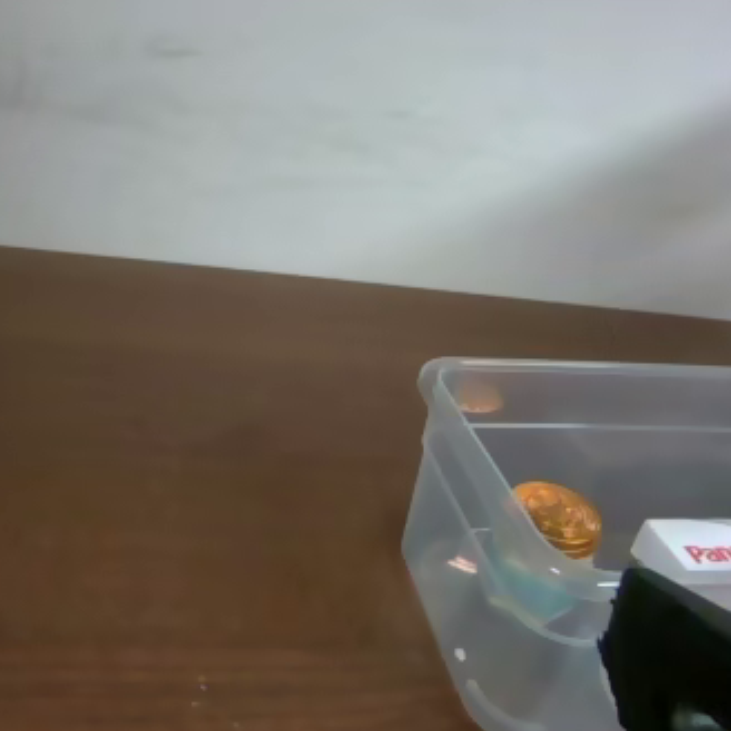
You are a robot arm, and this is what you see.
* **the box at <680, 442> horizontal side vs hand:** Right
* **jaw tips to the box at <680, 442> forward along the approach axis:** 24 centimeters
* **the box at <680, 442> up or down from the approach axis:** Down
